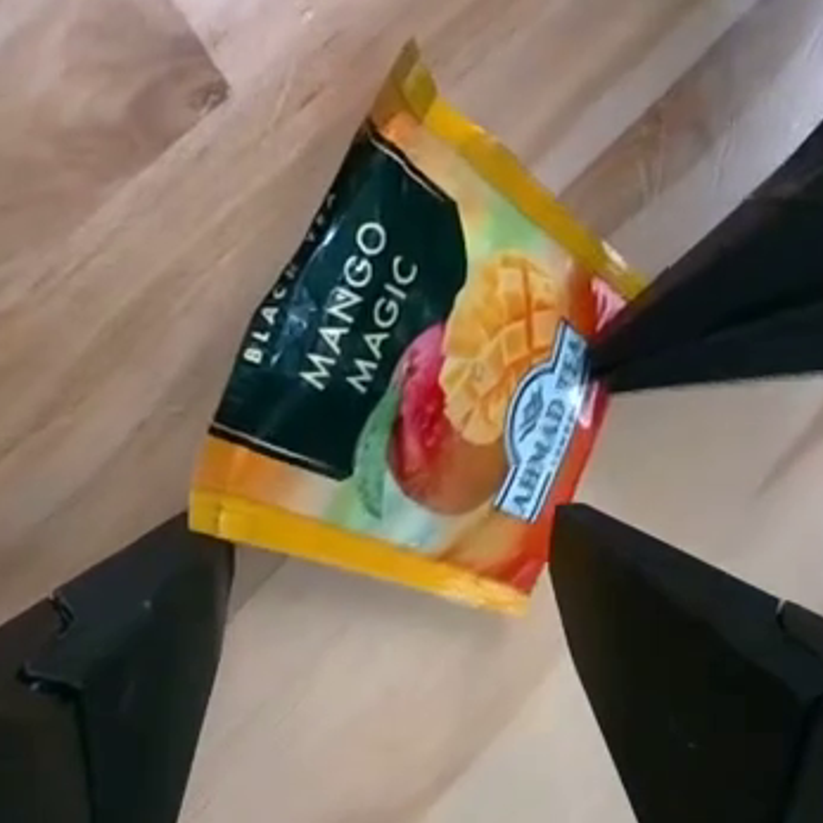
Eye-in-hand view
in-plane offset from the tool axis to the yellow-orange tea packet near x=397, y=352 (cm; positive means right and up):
+0, +3
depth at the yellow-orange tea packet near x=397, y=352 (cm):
10
